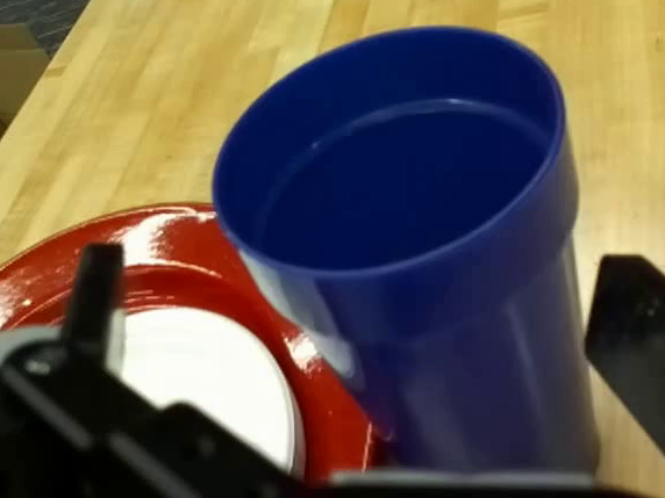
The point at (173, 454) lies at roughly 89 mm from the camera.
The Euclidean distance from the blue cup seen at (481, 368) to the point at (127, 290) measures 232 mm.
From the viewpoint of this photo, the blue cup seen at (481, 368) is 219 mm away.
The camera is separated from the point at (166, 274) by 400 mm.
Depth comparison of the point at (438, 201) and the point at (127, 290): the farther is the point at (127, 290).
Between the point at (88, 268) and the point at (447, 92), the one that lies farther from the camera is the point at (447, 92).
